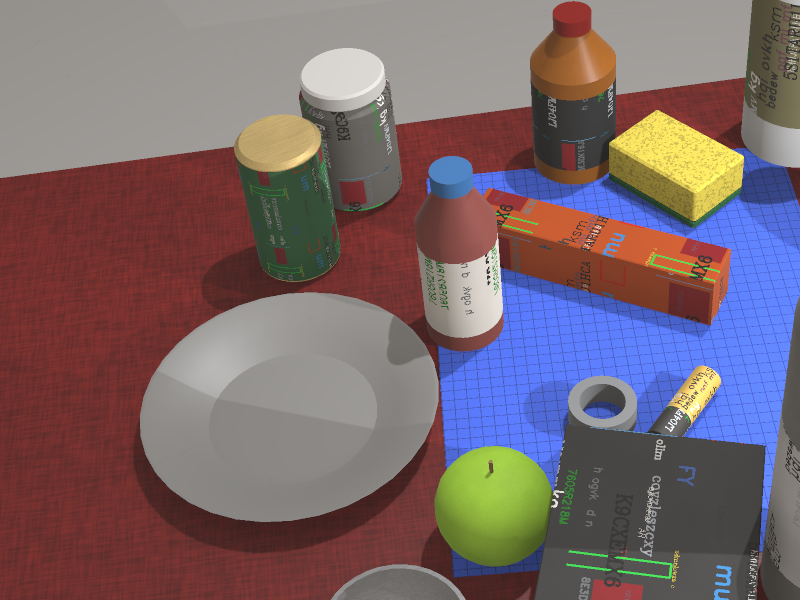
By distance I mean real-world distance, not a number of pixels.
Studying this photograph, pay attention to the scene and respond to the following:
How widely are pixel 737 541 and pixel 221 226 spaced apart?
1.779 ft

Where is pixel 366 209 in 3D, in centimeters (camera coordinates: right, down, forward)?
(-2.8, -7.4, 118.5)

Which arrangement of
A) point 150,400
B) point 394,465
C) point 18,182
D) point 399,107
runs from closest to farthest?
point 394,465 < point 150,400 < point 18,182 < point 399,107

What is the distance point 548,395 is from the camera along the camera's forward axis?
103.1 cm

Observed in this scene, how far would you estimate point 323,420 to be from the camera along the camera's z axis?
3.383 ft

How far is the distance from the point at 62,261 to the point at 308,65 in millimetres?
261

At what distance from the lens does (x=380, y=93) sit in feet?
3.694

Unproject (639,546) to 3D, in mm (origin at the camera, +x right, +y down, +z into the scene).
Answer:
(138, 143, 832)

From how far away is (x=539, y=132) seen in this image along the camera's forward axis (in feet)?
3.845

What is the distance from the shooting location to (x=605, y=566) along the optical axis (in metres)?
0.825

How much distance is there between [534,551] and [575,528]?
73 millimetres

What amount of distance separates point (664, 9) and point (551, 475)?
210.6 centimetres

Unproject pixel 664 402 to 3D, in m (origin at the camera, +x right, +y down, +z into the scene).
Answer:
(0.187, 0.072, 1.016)

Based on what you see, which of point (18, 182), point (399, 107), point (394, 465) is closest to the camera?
point (394, 465)

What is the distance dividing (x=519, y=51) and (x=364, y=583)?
2089mm

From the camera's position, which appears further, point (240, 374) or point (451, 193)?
point (240, 374)

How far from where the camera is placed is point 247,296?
1.135 meters

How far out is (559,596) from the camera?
81.4 centimetres

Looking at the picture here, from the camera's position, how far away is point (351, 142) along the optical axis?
113.4cm

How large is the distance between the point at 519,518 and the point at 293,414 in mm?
219

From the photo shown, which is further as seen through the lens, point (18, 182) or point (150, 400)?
point (18, 182)

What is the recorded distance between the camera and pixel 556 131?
1155 millimetres
